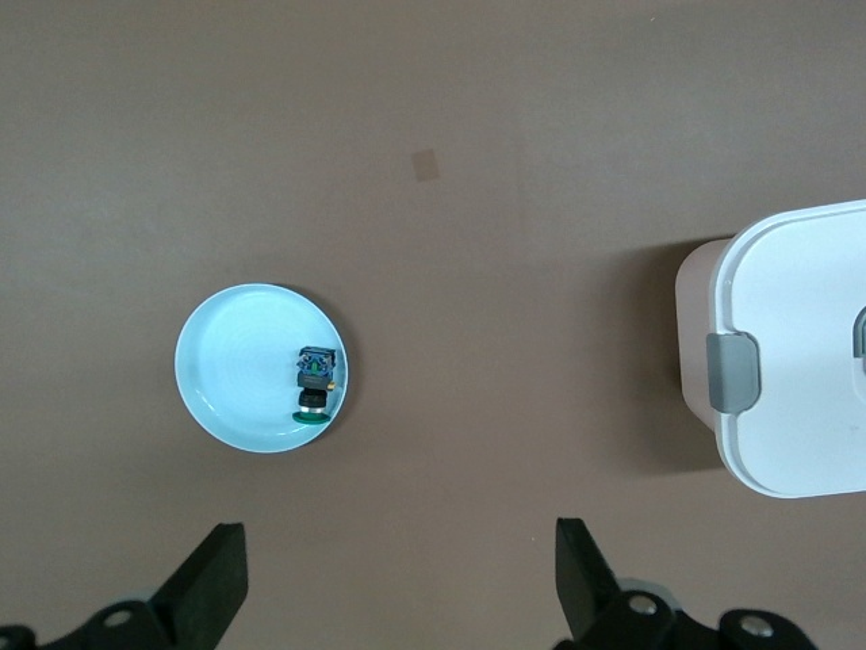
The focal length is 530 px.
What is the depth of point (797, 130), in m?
0.53
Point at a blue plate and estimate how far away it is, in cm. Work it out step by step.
Pixel: (241, 341)
Edges: (199, 306), (323, 430)
Size in pixels = sqrt((323 - 199)^2 + (430 - 306)^2) = 175 px
Real size: about 18.4 cm
Depth = focal length * real size / size in pixels = 530 * 18.4 / 175 = 55.7 cm
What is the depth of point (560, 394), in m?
0.57
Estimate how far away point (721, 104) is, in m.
0.53
